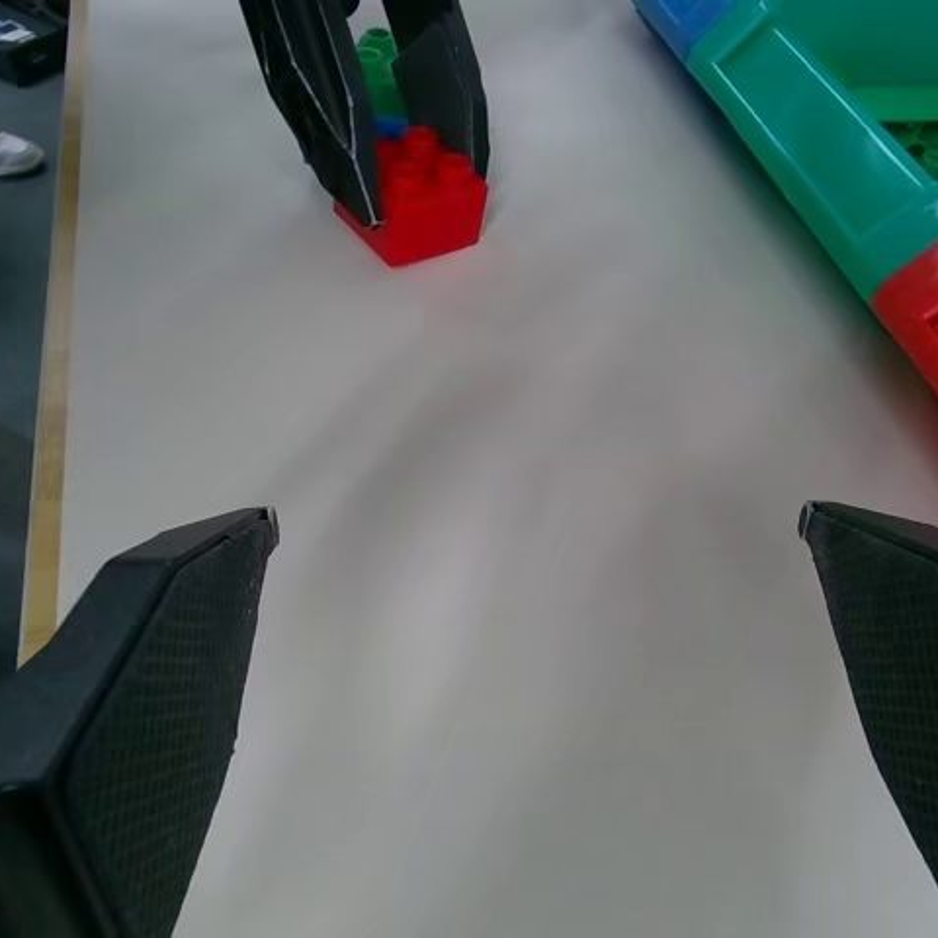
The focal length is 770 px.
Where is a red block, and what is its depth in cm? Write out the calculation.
Location: (432, 196)
Edge pixels: (373, 249), (462, 156)
Size in pixels = √((462 − 373)² + (249 − 156)²) = 129 px
Physical size ≈ 3.7 cm
Distance from the camera = focal length × physical size / size in pixels = 770 × 3.7 / 129 = 22.1 cm
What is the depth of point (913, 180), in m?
0.192
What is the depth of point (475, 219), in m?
0.226
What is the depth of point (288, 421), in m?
0.188
